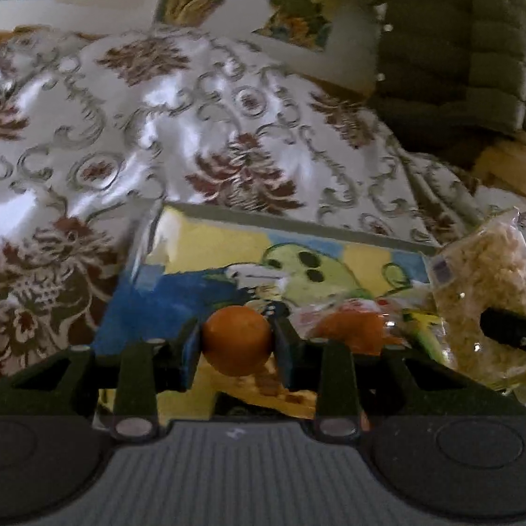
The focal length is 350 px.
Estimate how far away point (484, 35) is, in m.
0.522
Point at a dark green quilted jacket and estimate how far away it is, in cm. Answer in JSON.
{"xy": [467, 68], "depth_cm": 58.1}
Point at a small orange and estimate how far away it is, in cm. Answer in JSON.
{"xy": [236, 337], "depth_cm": 14.0}
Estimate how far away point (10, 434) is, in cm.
4.8
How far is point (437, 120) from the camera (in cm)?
66.9
